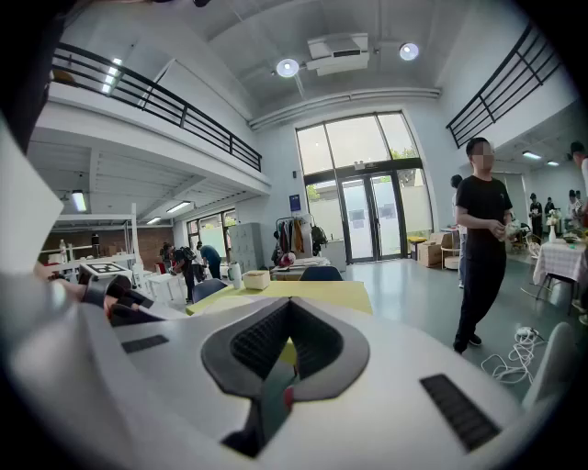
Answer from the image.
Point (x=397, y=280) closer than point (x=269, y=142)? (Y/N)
Y

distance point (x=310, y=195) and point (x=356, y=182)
1.35 meters

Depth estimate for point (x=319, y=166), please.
3.89 meters

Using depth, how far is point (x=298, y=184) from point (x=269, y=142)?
1.81 meters

